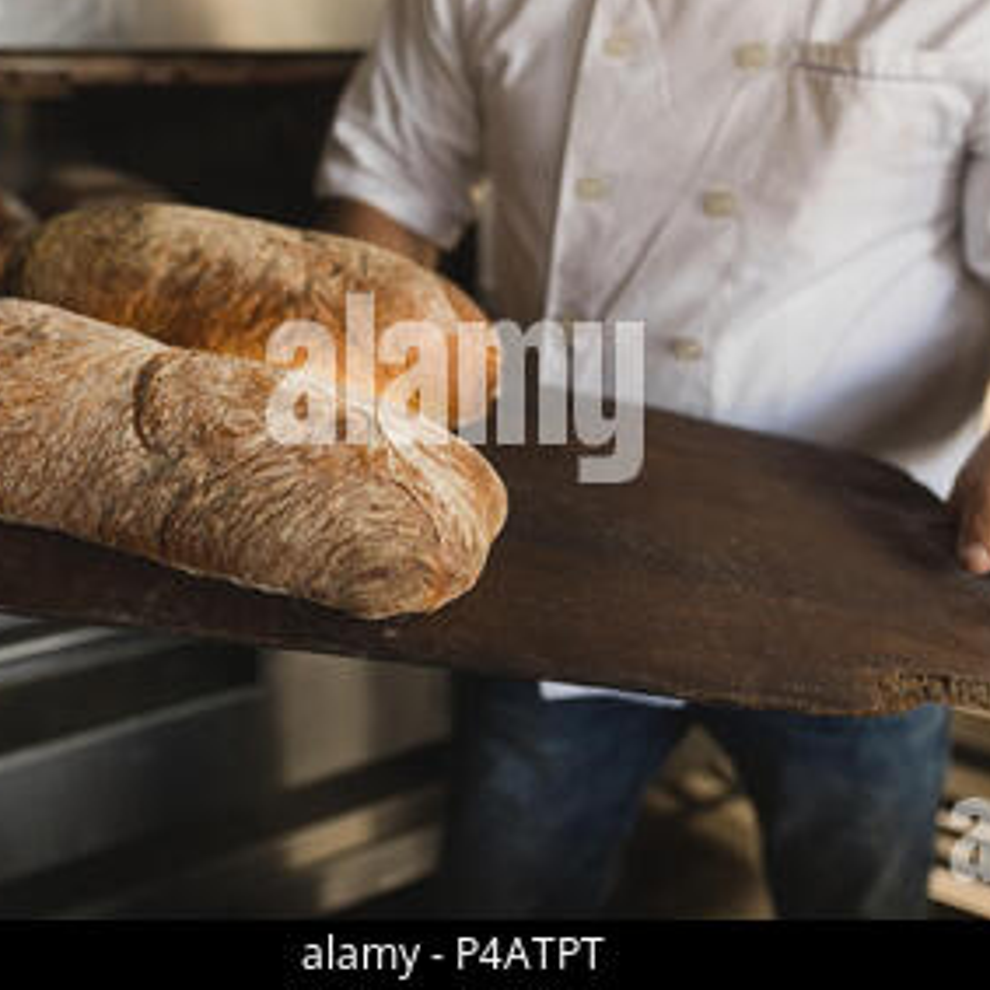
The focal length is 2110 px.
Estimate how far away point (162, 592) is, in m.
1.103
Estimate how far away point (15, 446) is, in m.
1.145
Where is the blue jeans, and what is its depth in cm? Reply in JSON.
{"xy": [610, 757], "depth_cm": 149.2}
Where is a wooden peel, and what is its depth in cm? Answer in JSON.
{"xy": [540, 603], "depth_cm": 110.9}
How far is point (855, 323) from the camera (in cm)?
139.4
